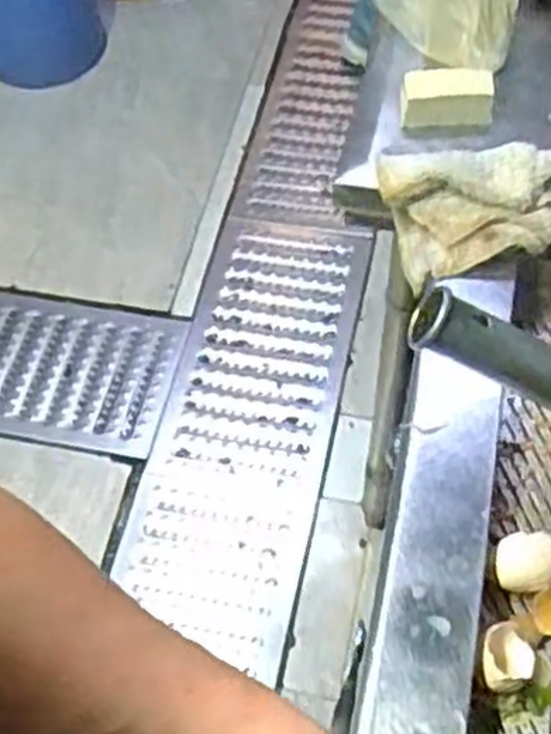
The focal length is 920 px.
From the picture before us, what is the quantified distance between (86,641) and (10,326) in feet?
4.582

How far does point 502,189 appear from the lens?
0.762 metres

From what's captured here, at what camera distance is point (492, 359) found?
1.597 ft

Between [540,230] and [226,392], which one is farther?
[226,392]

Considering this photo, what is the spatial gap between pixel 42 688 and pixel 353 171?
1.883ft

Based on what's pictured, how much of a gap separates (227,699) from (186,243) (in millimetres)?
1472

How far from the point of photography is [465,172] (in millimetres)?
768

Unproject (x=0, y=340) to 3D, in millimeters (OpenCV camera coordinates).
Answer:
(-490, -45, 1669)

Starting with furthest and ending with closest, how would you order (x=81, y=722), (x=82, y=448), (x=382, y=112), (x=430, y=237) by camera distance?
(x=82, y=448) → (x=382, y=112) → (x=430, y=237) → (x=81, y=722)

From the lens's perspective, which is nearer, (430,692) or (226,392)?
(430,692)

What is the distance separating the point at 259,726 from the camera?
14.09 inches

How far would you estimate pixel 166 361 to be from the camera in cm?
164.8

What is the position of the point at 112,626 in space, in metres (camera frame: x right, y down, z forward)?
(-0.065, 0.103, 0.363)

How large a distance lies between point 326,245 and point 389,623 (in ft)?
4.098

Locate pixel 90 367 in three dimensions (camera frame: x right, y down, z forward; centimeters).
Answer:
(-32.3, 0.2, 163.1)

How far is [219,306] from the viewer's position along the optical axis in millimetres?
1715

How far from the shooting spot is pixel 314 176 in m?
1.879

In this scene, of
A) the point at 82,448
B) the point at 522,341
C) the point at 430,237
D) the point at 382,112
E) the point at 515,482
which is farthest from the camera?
the point at 82,448

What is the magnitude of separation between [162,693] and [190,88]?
189.7 cm

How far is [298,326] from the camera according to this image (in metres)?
1.698

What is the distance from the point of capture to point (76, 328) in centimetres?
167.2

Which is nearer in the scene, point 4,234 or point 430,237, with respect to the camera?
point 430,237

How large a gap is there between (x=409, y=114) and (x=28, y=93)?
135.9 cm
